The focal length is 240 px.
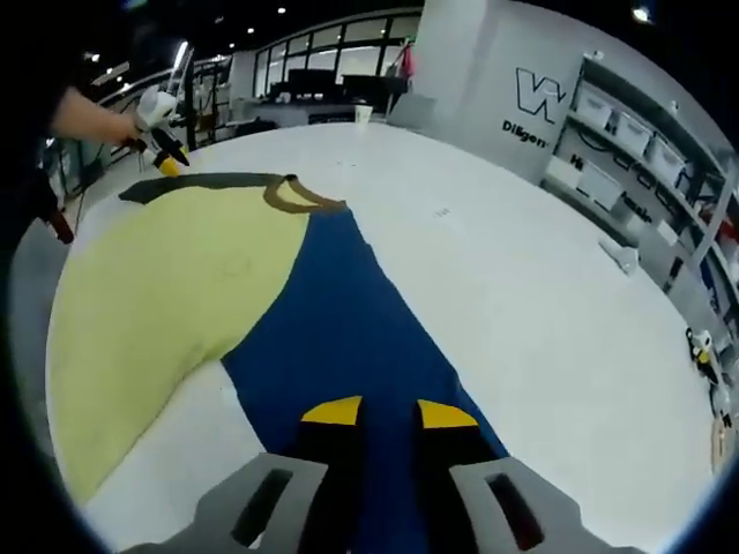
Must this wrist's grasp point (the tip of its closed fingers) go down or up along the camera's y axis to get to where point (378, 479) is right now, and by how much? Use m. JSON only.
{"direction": "down", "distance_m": 0.040}

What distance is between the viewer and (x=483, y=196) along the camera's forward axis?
16.61 inches

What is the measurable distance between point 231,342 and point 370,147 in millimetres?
567

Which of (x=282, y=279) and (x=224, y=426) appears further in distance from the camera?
(x=282, y=279)

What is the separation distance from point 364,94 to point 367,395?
3156 millimetres

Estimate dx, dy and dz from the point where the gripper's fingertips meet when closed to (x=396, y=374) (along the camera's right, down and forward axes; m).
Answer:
(-0.002, -0.001, 0.021)

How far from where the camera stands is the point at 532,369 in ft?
0.554

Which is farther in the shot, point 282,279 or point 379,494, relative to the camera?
point 282,279

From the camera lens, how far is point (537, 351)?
183 millimetres

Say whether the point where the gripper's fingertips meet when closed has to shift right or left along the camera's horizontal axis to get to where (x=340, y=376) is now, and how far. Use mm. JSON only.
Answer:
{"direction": "left", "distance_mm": 37}

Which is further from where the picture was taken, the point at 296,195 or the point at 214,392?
the point at 296,195

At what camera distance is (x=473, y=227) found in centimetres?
31.7

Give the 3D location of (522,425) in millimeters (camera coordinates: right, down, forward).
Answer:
(100, 97, 134)

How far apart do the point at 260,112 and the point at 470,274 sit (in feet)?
10.101

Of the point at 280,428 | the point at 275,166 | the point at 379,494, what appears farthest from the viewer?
the point at 275,166

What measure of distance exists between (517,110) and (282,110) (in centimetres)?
228.4

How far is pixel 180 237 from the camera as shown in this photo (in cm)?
20.9

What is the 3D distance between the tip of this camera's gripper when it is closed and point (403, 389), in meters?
0.016

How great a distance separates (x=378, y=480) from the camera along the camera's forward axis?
0.095 meters

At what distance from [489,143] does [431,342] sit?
2550 mm

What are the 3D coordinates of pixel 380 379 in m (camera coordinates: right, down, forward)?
(-0.001, 0.055, 0.144)

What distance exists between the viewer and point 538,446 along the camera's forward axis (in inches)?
4.80

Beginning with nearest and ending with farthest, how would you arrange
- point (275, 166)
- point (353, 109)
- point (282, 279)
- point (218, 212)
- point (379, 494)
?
point (379, 494)
point (282, 279)
point (218, 212)
point (275, 166)
point (353, 109)

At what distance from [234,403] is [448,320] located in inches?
6.62

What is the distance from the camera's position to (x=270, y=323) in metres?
0.155

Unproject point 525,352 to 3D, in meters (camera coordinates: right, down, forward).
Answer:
(0.123, 0.054, 0.180)

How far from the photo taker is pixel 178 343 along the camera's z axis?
0.131m
